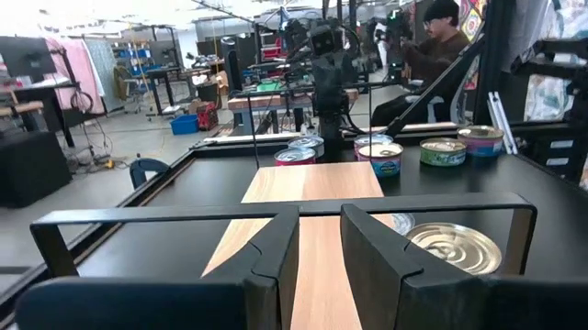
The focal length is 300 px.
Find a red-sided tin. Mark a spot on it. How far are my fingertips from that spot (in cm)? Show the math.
Where the fingertips would meet: at (323, 220), depth ~ 11.0 cm
Red-sided tin: at (297, 156), depth ~ 63.5 cm
Forward = object depth - fingertip depth = 63.5 - 11.0 = 52.5 cm
Right of the fingertips ~ -0.7 cm
Down from the fingertips ~ -4.5 cm
Total distance = sqrt(forward**2 + right**2 + down**2) = sqrt(52.5**2 + (-0.7)**2 + (-4.5)**2) = 52.7 cm
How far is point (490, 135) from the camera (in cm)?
62.7
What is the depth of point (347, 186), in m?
0.44
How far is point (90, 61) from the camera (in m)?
3.77
